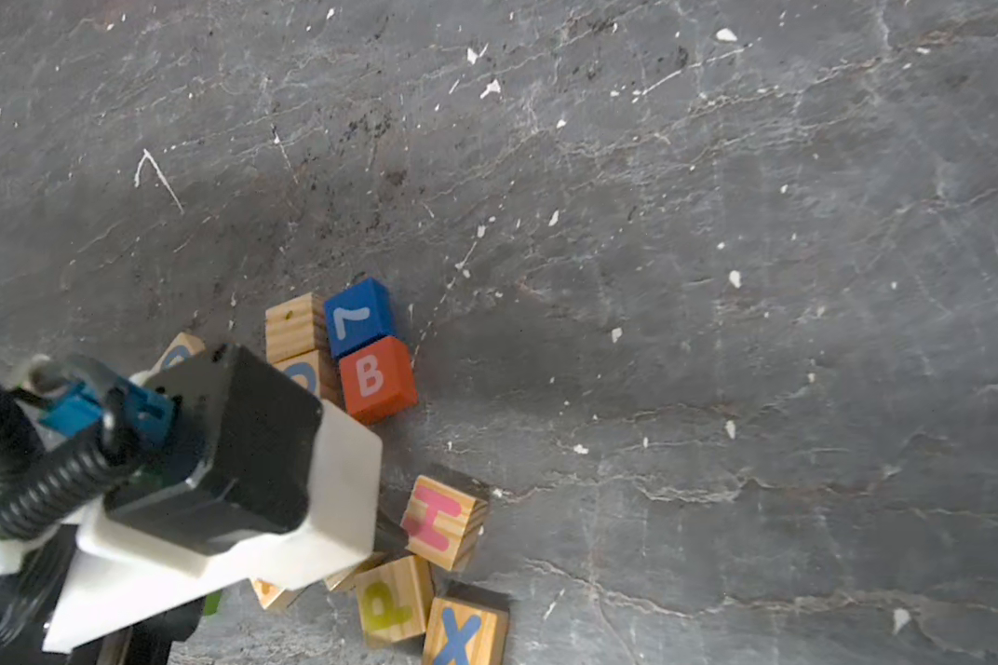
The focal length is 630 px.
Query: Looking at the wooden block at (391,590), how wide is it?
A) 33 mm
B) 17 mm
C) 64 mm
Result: A
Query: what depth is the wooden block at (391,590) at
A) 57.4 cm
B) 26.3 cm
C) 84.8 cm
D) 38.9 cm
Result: B
